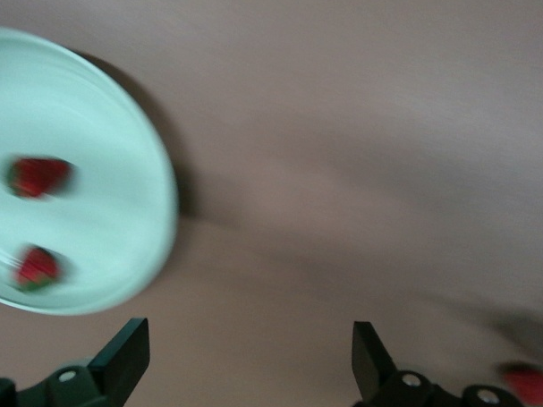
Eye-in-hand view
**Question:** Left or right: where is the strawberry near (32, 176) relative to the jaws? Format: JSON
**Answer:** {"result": "left"}

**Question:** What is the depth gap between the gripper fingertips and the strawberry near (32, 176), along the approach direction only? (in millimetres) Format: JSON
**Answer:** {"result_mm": 73}

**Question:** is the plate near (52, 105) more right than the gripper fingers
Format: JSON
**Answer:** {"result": false}

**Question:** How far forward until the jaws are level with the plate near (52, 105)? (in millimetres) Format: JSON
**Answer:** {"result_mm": 76}

